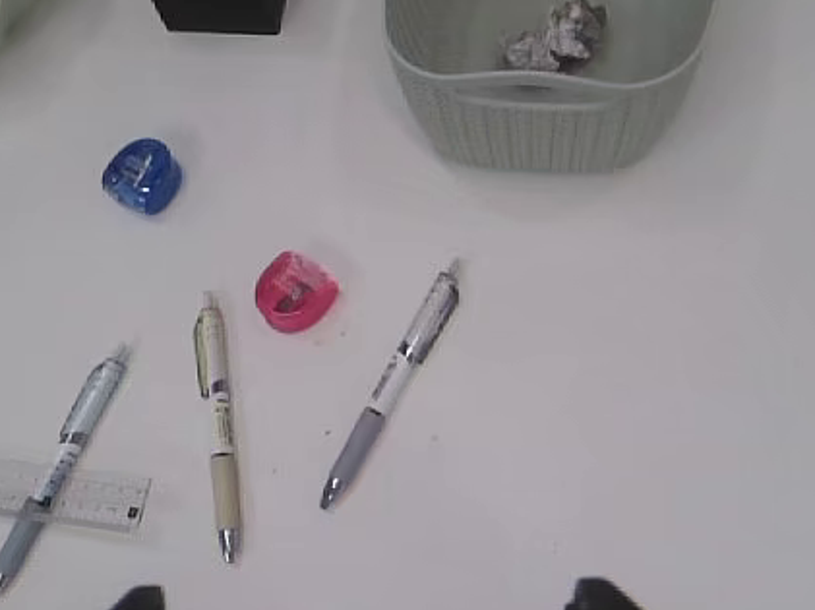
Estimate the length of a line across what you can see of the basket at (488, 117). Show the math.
Physical span ≈ 13.1 cm
Edges: (397, 77), (692, 77)
Span in pixels = 692 - 397 = 295 px
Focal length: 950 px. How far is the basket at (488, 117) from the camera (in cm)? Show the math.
Depth = focal length · physical span / span in pixels = 950 · 13.1 / 295 = 42.2 cm
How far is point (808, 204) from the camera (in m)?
0.48
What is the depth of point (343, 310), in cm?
50.5
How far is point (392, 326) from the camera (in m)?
0.50
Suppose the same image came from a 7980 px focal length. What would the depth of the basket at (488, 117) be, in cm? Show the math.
Depth = focal length · physical span / span in pixels = 7980 · 13.1 / 295 = 354.4 cm
